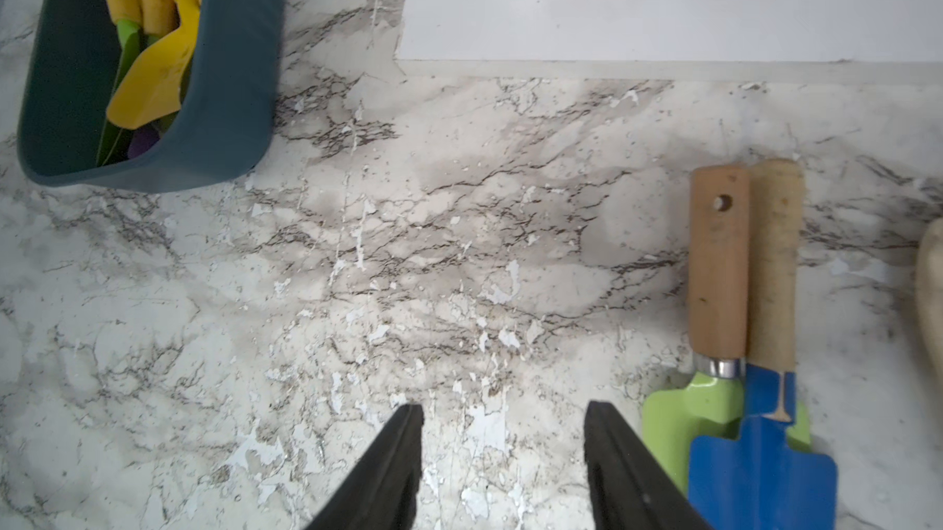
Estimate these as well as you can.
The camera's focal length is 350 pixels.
Q: To line the yellow scoop at (146, 98) up horizontally with the blue shovel at (761, 489) in the image, which way should it not slide, left or right? Format: JSON
A: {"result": "left"}
Q: In standard image coordinates, where y grows downward, which of the yellow scoop at (146, 98) or the blue shovel at (761, 489) has the larger y value? Format: JSON
A: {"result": "the blue shovel"}
Q: A helper must lay a rope straight from the camera to one object. Which requires the shortest rope, the blue shovel at (761, 489) or the yellow scoop at (146, 98)? Format: JSON
A: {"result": "the blue shovel"}
Q: If the arm swaps the places of the blue shovel at (761, 489) and the yellow scoop at (146, 98), which way does the blue shovel at (761, 489) travel in the image, right or left? Format: JSON
A: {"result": "left"}
